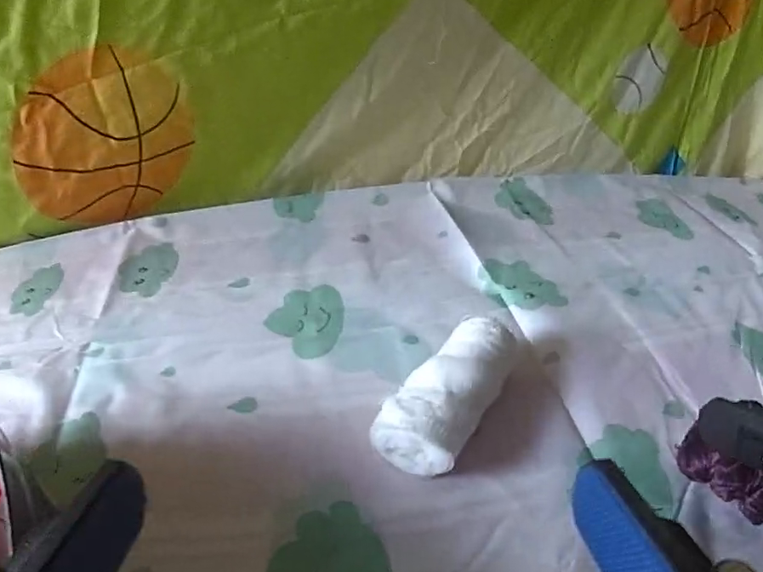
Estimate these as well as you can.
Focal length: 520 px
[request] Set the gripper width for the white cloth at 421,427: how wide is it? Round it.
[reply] approx. 3 cm
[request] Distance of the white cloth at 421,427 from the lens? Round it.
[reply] approx. 18 cm
